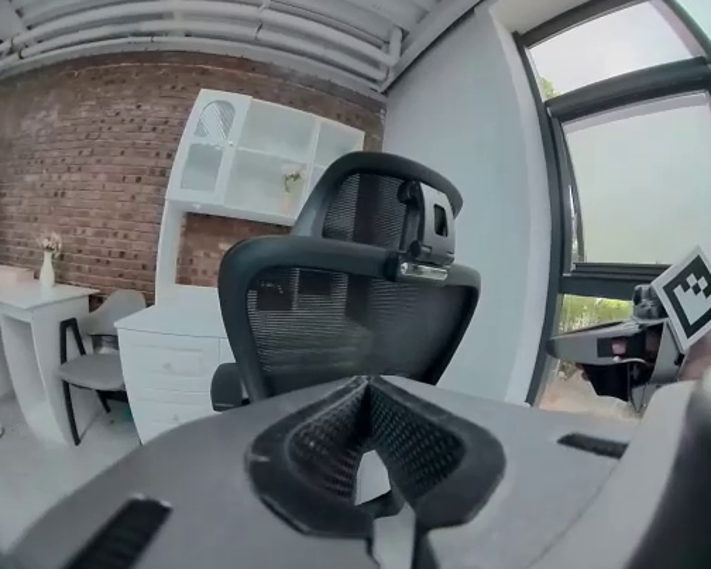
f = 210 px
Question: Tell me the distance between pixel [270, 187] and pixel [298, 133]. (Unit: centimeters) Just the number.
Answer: 41.0

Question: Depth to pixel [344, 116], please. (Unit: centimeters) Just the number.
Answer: 142.7

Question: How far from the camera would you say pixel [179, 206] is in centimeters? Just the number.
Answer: 92.8

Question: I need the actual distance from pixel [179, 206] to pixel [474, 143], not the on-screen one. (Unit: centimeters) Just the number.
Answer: 153.4

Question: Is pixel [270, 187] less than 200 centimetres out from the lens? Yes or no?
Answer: Yes

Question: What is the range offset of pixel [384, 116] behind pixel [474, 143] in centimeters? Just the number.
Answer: 77.9

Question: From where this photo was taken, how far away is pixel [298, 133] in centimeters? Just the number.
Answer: 115.1

